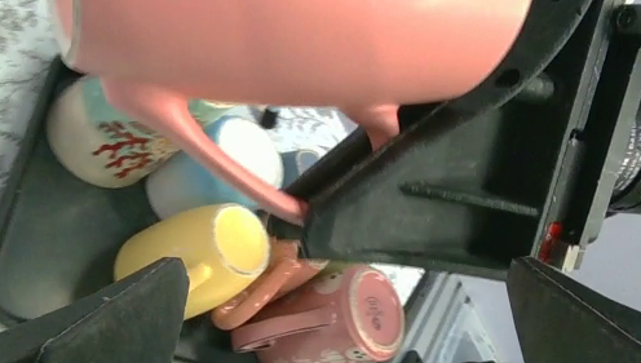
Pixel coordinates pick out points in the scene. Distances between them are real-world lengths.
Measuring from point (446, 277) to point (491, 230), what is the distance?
2.307 ft

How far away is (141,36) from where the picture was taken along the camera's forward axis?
0.111m

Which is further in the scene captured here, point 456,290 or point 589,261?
point 456,290

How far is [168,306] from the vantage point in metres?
0.137

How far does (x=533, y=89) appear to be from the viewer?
0.168 metres

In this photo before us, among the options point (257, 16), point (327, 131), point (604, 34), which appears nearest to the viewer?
point (257, 16)

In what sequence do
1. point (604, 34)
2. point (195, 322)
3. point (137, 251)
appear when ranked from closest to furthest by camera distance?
point (604, 34), point (137, 251), point (195, 322)

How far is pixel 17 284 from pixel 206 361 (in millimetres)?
161

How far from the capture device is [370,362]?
469 mm

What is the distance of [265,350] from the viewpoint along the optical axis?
50.4 centimetres

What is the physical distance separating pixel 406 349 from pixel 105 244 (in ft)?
1.355

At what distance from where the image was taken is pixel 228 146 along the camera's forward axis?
18.04 inches

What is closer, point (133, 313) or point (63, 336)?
point (63, 336)

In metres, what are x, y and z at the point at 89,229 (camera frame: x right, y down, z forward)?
(-0.178, 0.037, 0.441)

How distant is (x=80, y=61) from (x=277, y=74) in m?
0.040

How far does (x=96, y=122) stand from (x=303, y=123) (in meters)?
0.335

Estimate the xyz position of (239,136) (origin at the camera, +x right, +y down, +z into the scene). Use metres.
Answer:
(-0.067, -0.038, 0.475)

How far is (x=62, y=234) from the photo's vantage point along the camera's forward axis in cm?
42.3

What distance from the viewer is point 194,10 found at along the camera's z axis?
0.109 m

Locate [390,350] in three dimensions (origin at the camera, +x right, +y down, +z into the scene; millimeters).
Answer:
(62, 147, 476)

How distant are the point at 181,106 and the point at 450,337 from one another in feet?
2.438

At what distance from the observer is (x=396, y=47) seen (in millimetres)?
128

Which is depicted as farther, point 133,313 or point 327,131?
point 327,131
